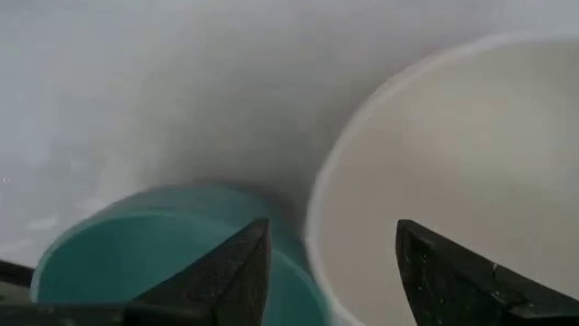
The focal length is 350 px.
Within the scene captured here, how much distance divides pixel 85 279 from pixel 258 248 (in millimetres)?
159

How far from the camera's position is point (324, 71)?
18.6 centimetres

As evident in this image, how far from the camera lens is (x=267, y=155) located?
21.1 centimetres

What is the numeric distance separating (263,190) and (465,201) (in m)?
0.121

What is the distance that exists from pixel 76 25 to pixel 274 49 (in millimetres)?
104

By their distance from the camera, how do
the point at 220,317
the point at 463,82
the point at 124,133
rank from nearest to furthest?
the point at 220,317 < the point at 463,82 < the point at 124,133

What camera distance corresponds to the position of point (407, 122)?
0.189m

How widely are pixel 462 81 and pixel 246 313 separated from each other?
0.157m

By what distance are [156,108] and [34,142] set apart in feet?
0.281

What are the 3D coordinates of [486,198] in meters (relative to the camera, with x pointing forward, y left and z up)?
(0.201, -0.115, -0.021)

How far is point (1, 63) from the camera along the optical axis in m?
0.202

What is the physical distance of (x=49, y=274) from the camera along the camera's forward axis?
0.172 meters

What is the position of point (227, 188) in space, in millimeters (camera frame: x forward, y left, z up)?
(215, 37, -15)

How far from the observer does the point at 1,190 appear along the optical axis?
239 mm

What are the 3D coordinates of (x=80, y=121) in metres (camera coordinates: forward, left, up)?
(0.213, 0.124, 0.024)

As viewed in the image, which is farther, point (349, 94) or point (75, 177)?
point (75, 177)

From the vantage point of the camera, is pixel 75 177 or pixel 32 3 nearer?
pixel 32 3

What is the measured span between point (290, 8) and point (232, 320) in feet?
0.497

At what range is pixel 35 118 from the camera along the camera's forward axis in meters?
0.215

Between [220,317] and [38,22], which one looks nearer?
[220,317]

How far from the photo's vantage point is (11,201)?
24.3 cm

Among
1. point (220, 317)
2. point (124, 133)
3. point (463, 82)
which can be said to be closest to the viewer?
point (220, 317)

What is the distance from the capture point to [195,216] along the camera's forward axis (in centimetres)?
15.0
